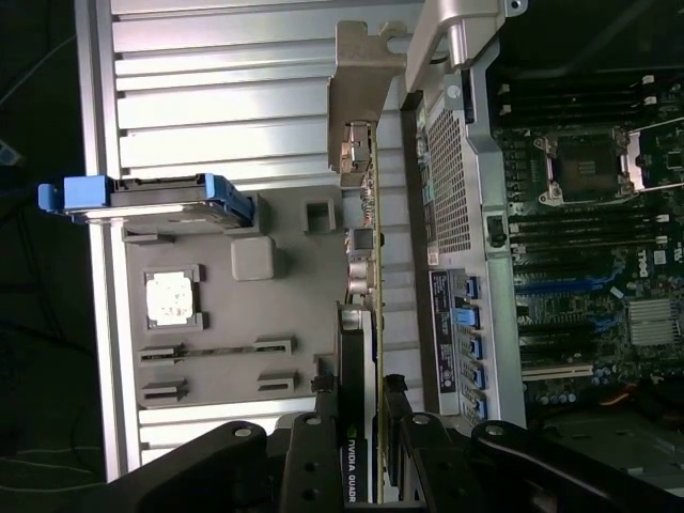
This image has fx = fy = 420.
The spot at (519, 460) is 32.6 cm above the tabletop.
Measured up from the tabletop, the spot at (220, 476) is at 32.8 cm.
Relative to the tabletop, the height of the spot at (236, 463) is 32.5 cm.
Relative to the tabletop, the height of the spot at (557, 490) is 33.1 cm.
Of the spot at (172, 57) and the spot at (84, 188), the spot at (84, 188) is higher.
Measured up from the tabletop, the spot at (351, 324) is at 26.8 cm.
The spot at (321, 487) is 34.0 cm above the tabletop.
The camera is 42.0 cm above the tabletop.
